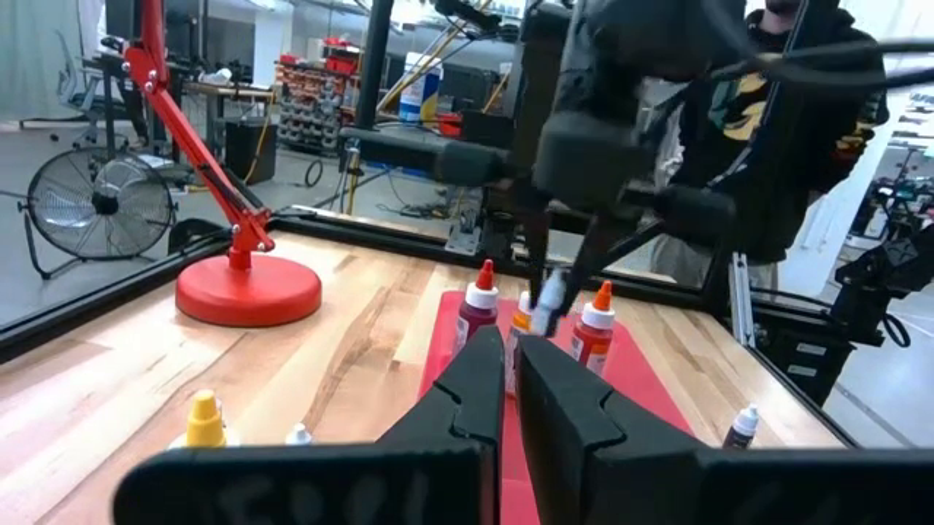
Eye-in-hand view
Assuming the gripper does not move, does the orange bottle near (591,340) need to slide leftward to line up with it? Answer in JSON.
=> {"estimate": true}
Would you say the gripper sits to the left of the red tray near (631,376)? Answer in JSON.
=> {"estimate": true}
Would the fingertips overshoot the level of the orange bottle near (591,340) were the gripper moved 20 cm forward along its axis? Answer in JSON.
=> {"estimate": false}
